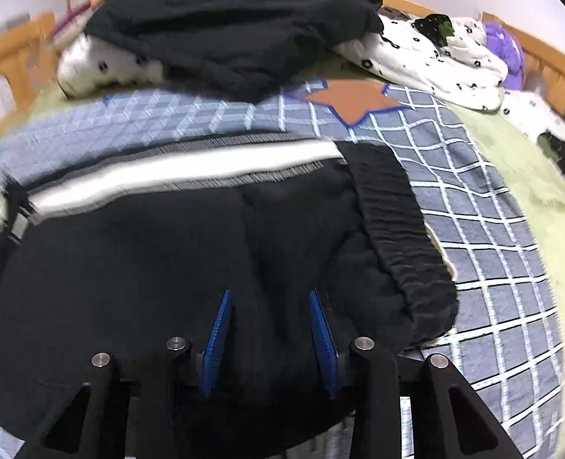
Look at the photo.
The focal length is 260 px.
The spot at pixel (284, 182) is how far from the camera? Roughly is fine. 169 mm
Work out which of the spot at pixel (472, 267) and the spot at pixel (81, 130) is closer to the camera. The spot at pixel (472, 267)
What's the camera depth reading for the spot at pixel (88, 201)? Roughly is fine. 177 mm
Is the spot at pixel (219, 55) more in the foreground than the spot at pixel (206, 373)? No
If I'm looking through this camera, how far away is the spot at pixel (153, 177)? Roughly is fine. 187 mm
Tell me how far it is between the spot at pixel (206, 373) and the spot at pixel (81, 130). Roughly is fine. 456 mm
